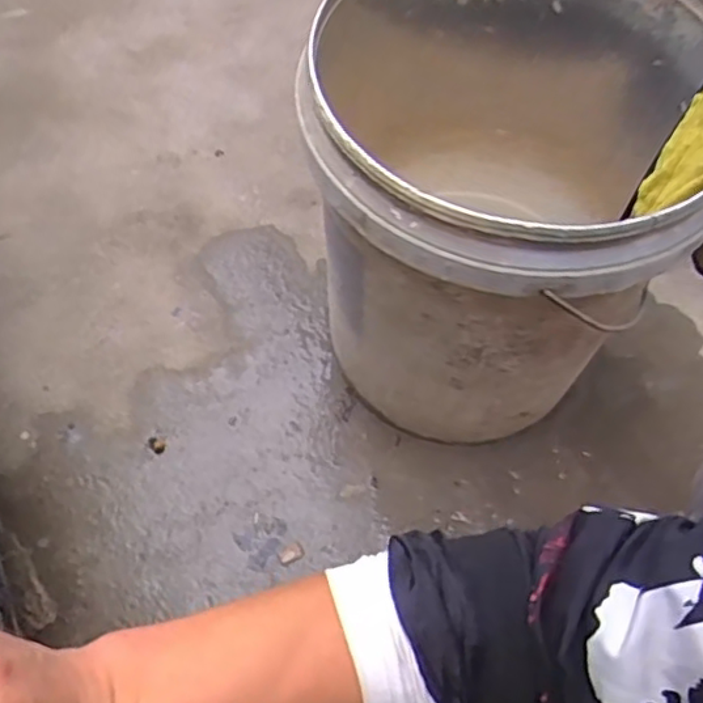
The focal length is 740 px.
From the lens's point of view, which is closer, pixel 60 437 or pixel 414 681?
pixel 414 681

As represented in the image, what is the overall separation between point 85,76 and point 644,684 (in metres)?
0.920

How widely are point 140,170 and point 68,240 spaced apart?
12.3 centimetres

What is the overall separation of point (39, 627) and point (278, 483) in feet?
0.780

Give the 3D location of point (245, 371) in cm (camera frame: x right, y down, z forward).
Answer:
(-11.2, 2.1, 78.7)

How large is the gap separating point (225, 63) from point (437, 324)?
59.5 centimetres

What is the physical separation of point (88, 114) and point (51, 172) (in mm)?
86

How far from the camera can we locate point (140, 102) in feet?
3.072

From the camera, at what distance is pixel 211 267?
838 millimetres

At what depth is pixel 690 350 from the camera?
818 mm

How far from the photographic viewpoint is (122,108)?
36.79 inches

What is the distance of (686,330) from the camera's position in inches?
32.56

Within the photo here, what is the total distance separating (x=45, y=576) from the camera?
2.160 feet

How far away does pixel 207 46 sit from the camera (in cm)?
99.6

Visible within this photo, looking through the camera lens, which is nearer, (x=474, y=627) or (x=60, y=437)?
(x=474, y=627)

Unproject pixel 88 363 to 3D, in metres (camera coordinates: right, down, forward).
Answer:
(-0.276, 0.012, 0.782)

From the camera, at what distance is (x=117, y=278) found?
83.5 cm

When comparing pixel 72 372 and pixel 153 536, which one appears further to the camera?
pixel 72 372

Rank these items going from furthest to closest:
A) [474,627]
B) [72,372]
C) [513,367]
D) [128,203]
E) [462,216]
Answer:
[128,203], [72,372], [513,367], [462,216], [474,627]

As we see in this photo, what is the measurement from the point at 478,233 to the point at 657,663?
0.819ft

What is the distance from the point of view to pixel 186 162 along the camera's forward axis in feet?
3.019

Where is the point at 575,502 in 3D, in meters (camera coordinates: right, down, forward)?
(0.220, 0.148, 0.731)

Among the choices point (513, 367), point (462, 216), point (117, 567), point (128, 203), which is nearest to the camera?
point (462, 216)
